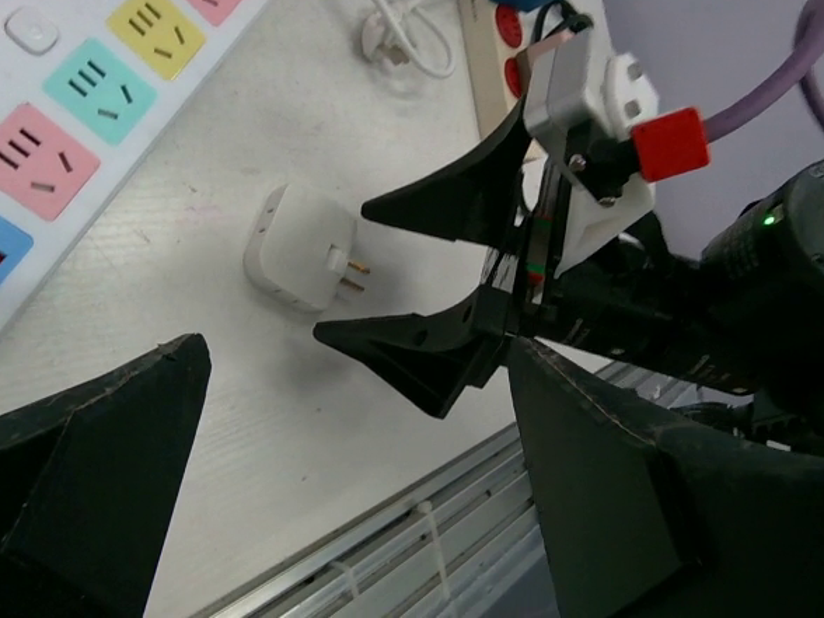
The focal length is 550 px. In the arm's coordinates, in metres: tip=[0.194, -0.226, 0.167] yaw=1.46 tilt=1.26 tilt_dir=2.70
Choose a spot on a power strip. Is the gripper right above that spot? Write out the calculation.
Power strip: at (76, 60)
Where the gripper would land: (139, 375)
Error right in the image: about -0.053 m
Error up in the image: about 0.121 m
Image right, in the arm's axes = (cos(yaw), sin(yaw)) = (cos(1.46), sin(1.46)) = (0.111, 0.994)
Image up, in the arm's axes = (-sin(yaw), cos(yaw)) = (-0.994, 0.111)
Move = error right * image right + error up * image up = -0.053 * (0.111, 0.994) + 0.121 * (-0.994, 0.111) = (-0.126, -0.039) m
Target = tip + move = (0.194, -0.226) + (-0.126, -0.039) = (0.068, -0.265) m
Distance to move = sqrt((-0.126)^2 + (-0.039)^2) = 0.132 m
Lined up (within 0.02 m)? 0.132 >= 0.02, so no
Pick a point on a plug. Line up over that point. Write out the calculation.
Plug: at (297, 261)
Where the gripper would land: (139, 375)
Error right in the image: about 0.071 m
Error up in the image: about 0.065 m
Image right, in the arm's axes = (cos(yaw), sin(yaw)) = (cos(1.46), sin(1.46)) = (0.111, 0.994)
Image up, in the arm's axes = (-sin(yaw), cos(yaw)) = (-0.994, 0.111)
Move = error right * image right + error up * image up = 0.071 * (0.111, 0.994) + 0.065 * (-0.994, 0.111) = (-0.057, 0.078) m
Target = tip + move = (0.194, -0.226) + (-0.057, 0.078) = (0.137, -0.148) m
Distance to move = sqrt((-0.057)^2 + 0.078^2) = 0.097 m
Lined up already (within 0.02 m)? 0.097 >= 0.02, so no
